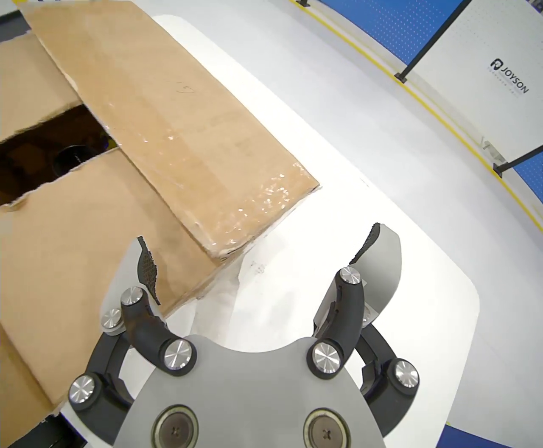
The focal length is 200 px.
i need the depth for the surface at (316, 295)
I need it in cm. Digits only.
32.7
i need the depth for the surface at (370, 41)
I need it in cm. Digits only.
206.7
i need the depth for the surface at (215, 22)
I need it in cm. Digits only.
160.3
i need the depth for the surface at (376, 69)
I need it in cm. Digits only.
194.9
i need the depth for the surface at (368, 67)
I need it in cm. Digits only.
192.8
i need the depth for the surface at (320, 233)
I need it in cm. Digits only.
36.3
